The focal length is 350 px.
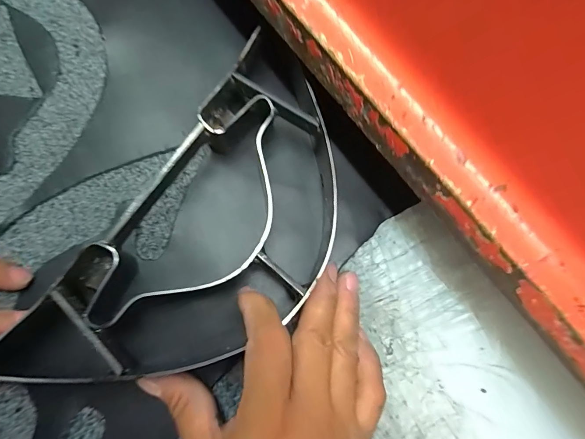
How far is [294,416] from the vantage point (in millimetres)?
161

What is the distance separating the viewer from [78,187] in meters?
0.220

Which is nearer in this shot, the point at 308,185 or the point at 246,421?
the point at 246,421

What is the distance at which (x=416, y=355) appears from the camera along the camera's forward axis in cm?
22.2

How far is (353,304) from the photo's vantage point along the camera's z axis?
210 mm

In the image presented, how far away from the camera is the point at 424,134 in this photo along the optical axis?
0.175 meters

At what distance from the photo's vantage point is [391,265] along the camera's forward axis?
0.763 ft

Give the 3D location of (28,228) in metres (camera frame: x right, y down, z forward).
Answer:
(-0.171, 0.006, 0.211)

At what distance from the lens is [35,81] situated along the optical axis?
23.2cm

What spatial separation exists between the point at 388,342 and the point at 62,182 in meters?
0.235

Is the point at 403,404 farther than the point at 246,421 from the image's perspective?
Yes

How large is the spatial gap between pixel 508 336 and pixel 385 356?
8.0 centimetres

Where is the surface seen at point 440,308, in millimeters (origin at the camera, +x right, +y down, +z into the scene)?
(94, 57, 230)

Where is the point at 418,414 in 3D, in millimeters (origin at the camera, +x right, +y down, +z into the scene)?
(75, 117, 214)

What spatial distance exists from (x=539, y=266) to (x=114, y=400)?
23.4cm

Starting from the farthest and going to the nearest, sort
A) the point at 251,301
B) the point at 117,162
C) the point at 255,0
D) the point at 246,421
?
the point at 117,162 → the point at 255,0 → the point at 251,301 → the point at 246,421

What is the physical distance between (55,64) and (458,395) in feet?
1.140

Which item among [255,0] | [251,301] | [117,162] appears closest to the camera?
[251,301]

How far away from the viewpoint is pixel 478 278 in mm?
234

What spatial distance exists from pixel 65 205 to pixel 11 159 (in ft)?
0.161

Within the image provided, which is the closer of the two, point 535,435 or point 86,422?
point 86,422

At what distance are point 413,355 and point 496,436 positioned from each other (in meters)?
0.064

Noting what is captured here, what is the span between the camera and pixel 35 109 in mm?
227
